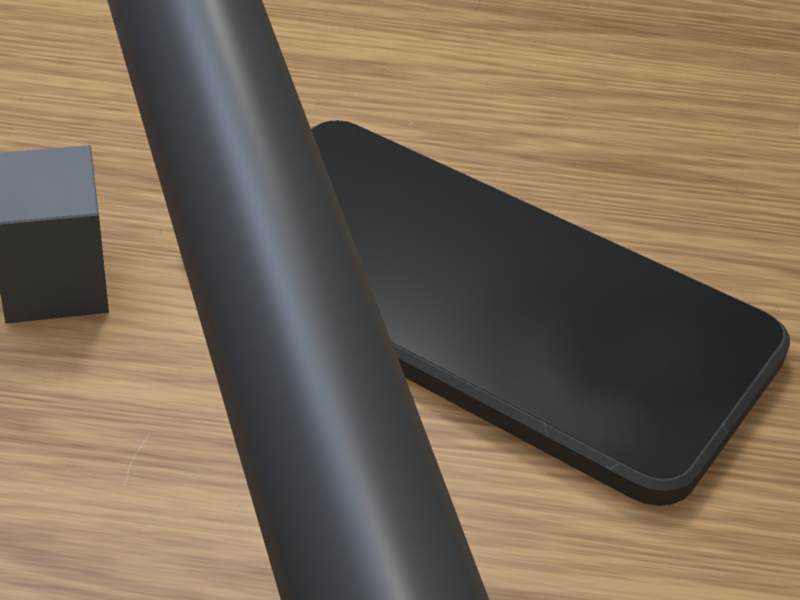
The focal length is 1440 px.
Camera-wise, the point at (54, 40) or the block @ (50, 235), which is closer? Answer in a sentence. It looks like the block @ (50, 235) is nearer.
The point at (82, 125) or the phone @ (550, 321): which one is farther away from the camera? Answer in a sentence. It's the point at (82, 125).
Camera-wise, the point at (149, 96) or the point at (242, 401), which is closer? Answer in a sentence. Pretty sure it's the point at (242, 401).
